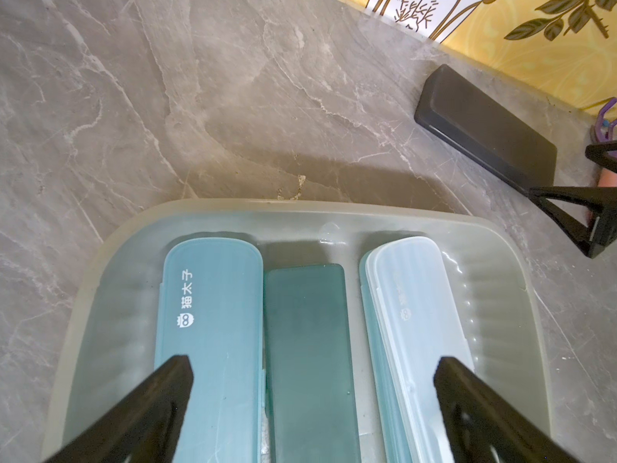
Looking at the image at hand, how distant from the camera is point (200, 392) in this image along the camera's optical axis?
186 millimetres

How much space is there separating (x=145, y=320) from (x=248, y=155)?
0.156 metres

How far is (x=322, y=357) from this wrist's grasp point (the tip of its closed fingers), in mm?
125

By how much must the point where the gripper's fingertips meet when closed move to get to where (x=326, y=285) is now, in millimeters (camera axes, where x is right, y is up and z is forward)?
(16, 6, 124)

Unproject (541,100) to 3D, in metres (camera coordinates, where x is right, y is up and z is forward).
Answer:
(0.363, 0.190, 0.397)

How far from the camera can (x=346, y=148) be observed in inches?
10.97

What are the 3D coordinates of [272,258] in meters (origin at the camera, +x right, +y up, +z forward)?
(-0.033, -0.023, 0.236)

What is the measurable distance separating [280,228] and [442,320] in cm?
16.8

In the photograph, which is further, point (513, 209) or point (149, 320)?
point (513, 209)

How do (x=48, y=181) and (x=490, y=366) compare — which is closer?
(x=48, y=181)

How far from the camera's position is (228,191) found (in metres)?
0.236

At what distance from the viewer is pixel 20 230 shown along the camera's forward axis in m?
0.189

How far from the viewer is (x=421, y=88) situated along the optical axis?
32.6cm

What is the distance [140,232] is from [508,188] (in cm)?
41.8

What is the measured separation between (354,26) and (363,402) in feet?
1.267

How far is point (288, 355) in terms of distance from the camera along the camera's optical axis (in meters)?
0.206

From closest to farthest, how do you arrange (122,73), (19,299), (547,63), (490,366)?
(19,299) < (122,73) < (490,366) < (547,63)

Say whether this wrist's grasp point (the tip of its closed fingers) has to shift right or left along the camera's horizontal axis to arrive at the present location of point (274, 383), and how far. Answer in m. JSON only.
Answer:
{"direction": "left", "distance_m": 0.026}

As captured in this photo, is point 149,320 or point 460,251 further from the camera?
point 460,251

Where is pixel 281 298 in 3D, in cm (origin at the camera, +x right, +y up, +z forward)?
(-2.2, -5.0, 21.0)

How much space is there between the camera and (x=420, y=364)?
0.227 m

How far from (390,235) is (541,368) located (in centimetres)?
17.0

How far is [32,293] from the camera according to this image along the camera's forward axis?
18.6 cm

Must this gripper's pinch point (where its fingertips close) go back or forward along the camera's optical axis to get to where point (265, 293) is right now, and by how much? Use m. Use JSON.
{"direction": "forward", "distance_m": 0.113}

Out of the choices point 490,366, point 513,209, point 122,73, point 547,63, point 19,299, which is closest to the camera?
point 19,299

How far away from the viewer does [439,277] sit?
244 mm

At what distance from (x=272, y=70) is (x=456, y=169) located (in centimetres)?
24.4
